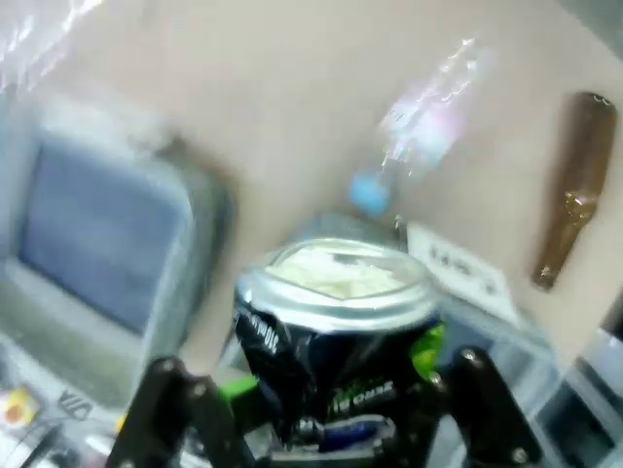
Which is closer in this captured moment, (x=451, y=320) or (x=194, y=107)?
(x=194, y=107)

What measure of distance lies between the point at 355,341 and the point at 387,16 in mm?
277

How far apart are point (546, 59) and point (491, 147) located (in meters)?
0.112

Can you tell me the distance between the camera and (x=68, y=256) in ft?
1.072

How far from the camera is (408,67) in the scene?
0.265 metres

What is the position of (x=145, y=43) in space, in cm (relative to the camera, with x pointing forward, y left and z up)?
(26.7, 15.6, 18.5)

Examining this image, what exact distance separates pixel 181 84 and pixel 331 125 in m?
0.140

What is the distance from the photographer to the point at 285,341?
0.304 ft

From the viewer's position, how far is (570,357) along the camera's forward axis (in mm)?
335

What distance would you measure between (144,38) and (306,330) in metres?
0.317

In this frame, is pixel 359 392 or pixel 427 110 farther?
pixel 427 110

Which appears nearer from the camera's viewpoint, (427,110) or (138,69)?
(427,110)

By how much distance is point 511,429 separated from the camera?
7.0cm

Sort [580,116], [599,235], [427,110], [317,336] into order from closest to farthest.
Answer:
[317,336] → [427,110] → [580,116] → [599,235]

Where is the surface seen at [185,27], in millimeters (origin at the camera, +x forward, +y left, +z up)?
(263, 114, 192)

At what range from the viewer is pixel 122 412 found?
244mm

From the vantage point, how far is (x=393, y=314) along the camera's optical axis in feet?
0.306

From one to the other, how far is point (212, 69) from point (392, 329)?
27.3cm

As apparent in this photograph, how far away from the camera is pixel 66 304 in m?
0.324

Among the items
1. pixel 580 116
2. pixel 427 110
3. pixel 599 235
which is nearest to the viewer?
pixel 427 110

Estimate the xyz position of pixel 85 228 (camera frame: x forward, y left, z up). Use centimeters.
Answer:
(31.7, 23.9, 1.3)

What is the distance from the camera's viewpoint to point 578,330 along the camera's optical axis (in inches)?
12.76

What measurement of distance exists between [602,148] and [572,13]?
0.149 meters
